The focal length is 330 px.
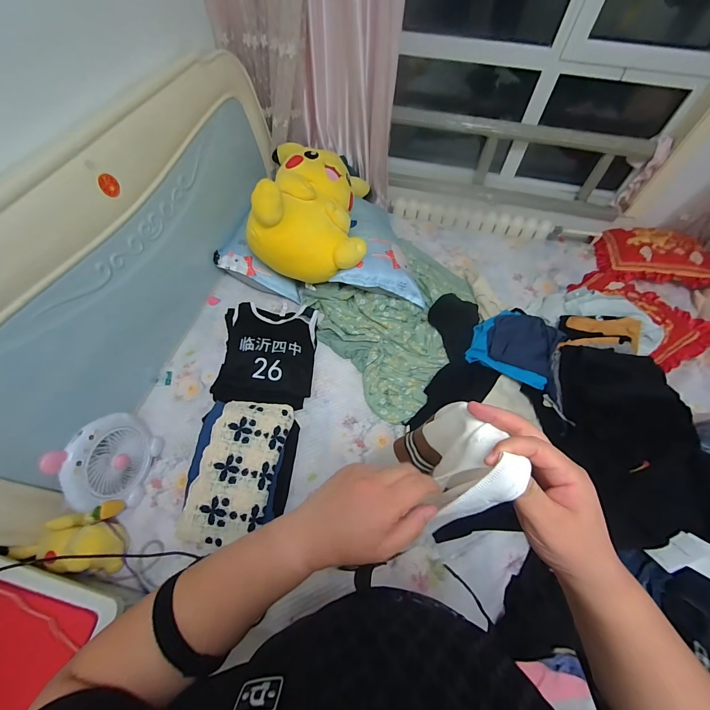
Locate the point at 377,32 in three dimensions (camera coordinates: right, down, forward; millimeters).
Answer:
(89, -1262, 1290)

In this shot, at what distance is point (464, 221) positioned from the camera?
1.853 meters

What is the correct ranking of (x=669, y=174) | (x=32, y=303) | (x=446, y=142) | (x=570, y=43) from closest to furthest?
(x=32, y=303)
(x=570, y=43)
(x=669, y=174)
(x=446, y=142)

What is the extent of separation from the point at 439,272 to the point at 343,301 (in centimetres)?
52.1

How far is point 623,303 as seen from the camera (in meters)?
1.314

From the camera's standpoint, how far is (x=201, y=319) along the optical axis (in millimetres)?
1344

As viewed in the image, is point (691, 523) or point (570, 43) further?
point (570, 43)

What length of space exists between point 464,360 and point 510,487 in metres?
1.026

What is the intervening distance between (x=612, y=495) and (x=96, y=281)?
1.567 m

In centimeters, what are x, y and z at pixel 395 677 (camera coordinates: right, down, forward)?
(3.6, 28.5, 29.0)

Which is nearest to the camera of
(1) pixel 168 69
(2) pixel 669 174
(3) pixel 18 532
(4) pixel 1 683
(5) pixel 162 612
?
(5) pixel 162 612

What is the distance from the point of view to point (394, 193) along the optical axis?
1807 mm

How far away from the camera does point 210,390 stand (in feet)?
3.892

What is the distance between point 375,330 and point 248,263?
0.614 m

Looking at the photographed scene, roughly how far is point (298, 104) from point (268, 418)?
60.07 inches

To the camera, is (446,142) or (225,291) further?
(446,142)

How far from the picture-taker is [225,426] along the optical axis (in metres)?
1.013

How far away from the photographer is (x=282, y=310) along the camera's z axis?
1.412 m

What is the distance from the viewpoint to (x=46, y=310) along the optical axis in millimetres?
884

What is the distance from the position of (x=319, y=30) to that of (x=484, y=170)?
3.284 feet

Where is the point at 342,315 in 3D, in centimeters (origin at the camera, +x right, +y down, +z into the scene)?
(-5.3, -16.0, 135.2)

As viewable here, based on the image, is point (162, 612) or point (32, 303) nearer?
point (162, 612)

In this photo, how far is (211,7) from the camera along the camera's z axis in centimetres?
132.4
